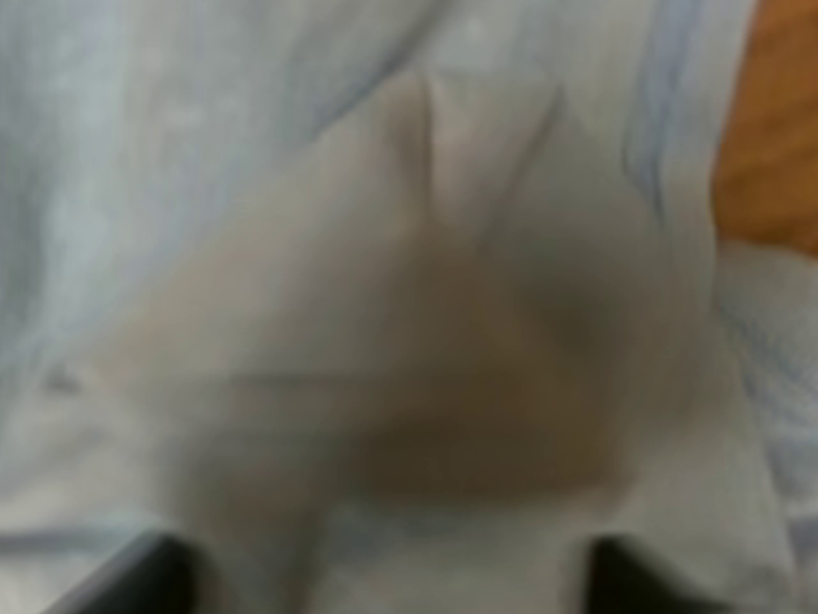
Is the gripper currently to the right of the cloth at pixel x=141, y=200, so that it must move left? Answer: Yes.
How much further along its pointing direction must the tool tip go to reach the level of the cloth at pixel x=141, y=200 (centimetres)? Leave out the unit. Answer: 5.2
